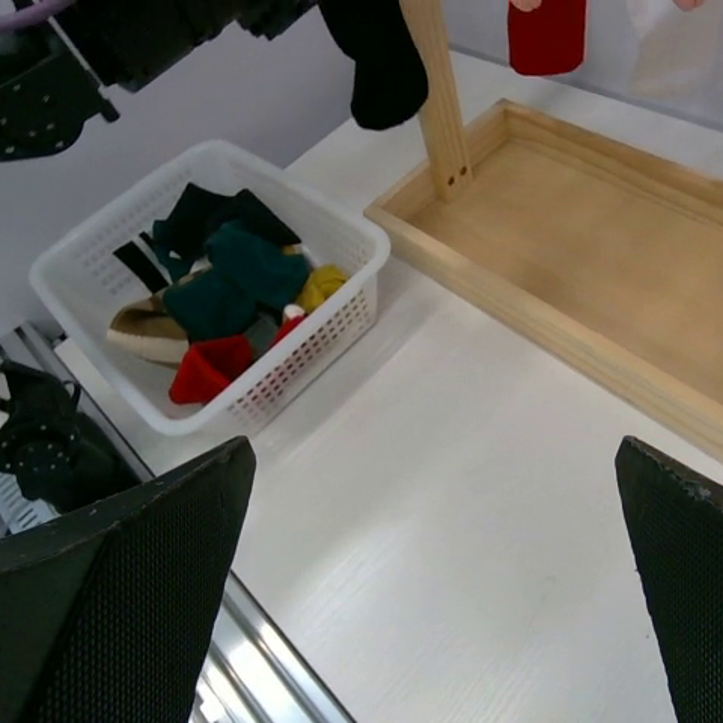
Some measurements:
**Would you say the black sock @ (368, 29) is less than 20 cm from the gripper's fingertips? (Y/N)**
N

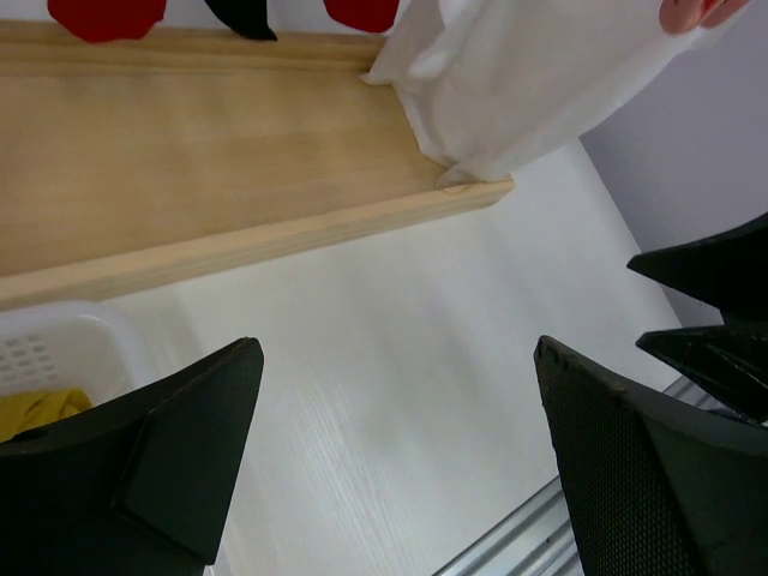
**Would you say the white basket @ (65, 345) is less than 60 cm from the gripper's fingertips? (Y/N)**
Y

